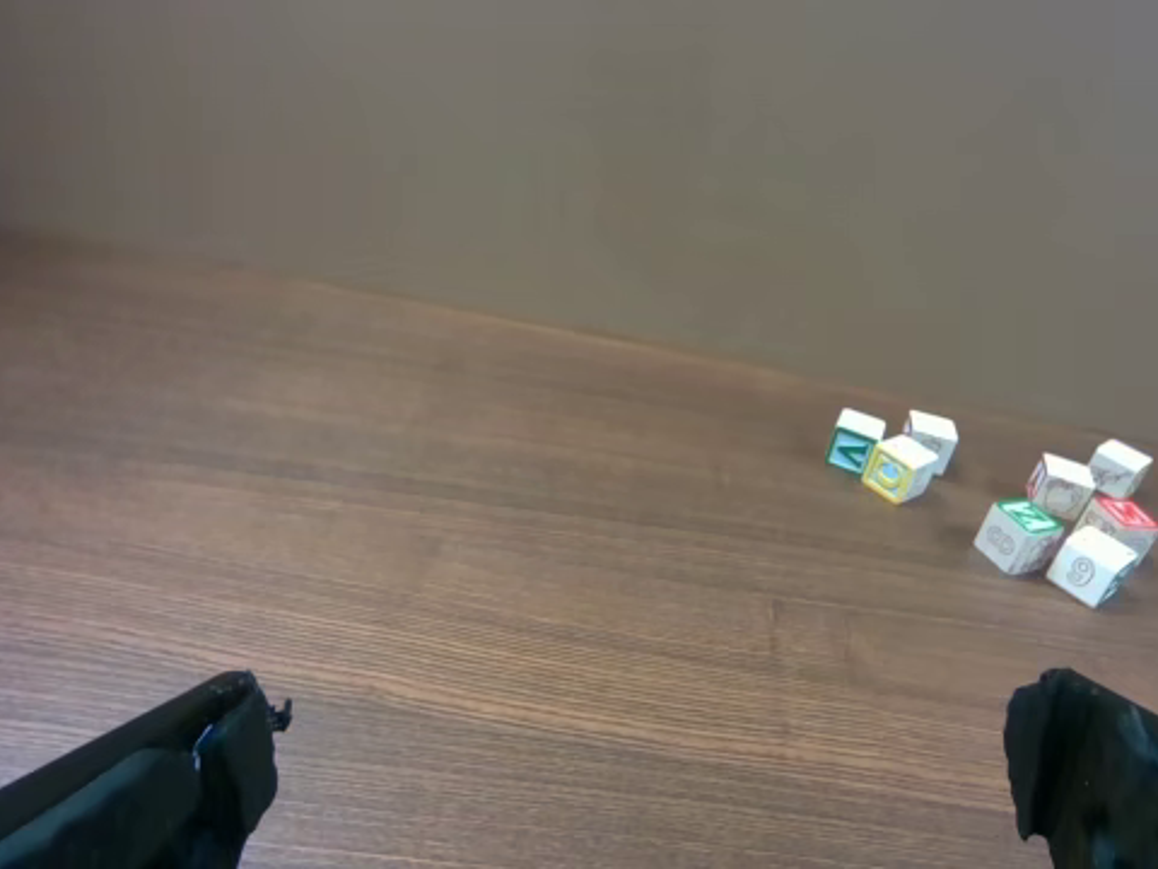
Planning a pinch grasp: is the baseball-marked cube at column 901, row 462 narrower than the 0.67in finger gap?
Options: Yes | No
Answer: No
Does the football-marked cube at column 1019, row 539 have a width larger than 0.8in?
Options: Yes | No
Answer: Yes
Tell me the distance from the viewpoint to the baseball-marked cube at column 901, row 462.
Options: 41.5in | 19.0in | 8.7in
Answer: 19.0in
